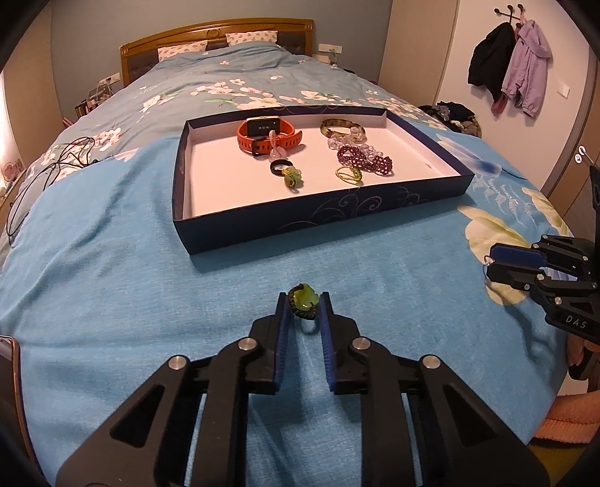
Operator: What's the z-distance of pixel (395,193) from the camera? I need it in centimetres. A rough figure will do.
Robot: 17 centimetres
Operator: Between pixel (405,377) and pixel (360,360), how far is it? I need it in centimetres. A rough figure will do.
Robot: 2 centimetres
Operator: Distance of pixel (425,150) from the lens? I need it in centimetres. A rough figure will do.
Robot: 27 centimetres
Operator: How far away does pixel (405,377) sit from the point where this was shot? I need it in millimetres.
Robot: 64 millimetres
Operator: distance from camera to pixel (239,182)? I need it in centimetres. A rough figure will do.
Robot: 20 centimetres
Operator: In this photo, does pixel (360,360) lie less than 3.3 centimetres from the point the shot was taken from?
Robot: no
